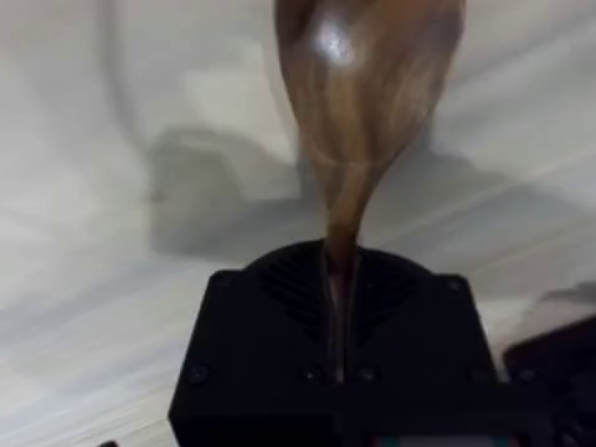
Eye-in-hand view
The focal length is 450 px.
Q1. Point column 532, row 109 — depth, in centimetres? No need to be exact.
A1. Approximately 20cm.

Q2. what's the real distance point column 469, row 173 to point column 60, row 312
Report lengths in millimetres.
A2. Approximately 231mm.

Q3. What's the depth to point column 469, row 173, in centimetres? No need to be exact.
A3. Approximately 22cm.

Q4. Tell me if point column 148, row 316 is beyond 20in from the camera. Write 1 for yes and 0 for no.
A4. 0

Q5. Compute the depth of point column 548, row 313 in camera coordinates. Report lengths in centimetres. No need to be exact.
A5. Approximately 25cm.

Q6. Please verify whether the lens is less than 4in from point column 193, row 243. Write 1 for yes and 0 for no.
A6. 0

